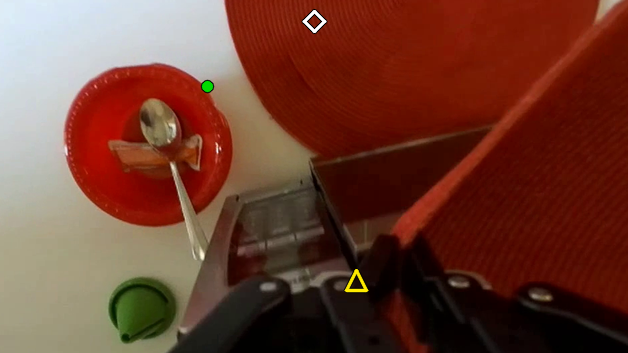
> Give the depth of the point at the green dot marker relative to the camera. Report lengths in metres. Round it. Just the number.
0.49
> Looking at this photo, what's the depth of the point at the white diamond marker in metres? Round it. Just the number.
0.48
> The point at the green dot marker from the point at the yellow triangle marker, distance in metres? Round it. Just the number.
0.40
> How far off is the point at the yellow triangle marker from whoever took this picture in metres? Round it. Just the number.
0.13
